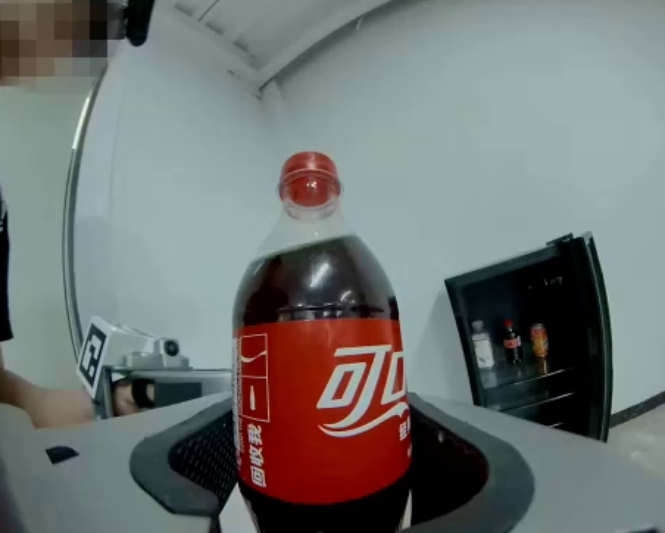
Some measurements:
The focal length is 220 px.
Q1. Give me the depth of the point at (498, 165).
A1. 0.86 m, roughly.

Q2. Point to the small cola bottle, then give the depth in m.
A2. (512, 342), 0.63 m

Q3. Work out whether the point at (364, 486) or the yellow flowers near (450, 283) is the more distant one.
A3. No yellow flowers in view, so I can't say.

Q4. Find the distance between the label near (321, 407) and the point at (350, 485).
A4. About 0.03 m apart.

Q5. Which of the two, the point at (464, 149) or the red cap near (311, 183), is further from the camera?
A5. I think the point at (464, 149).

